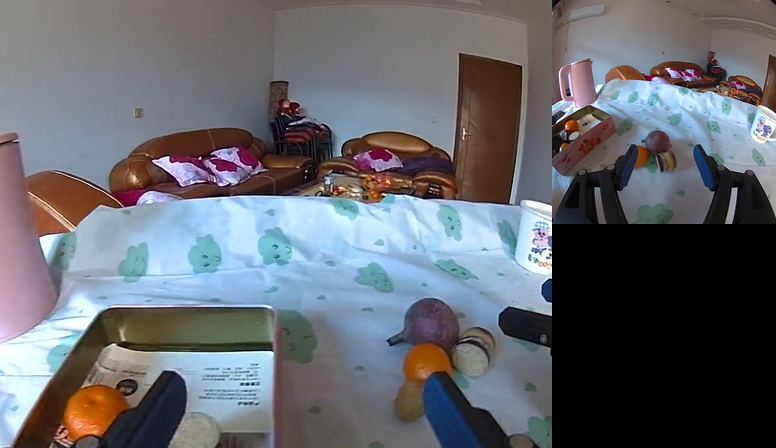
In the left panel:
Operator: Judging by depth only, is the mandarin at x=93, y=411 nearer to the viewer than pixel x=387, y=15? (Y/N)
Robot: Y
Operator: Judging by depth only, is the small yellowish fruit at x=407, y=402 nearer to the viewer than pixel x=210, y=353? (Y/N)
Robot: Y
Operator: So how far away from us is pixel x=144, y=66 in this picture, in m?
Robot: 2.676 meters
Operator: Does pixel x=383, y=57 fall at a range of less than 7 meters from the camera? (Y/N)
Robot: Y
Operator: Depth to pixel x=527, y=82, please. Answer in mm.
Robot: 3142 millimeters
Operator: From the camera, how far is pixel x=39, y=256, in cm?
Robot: 32.2 centimeters
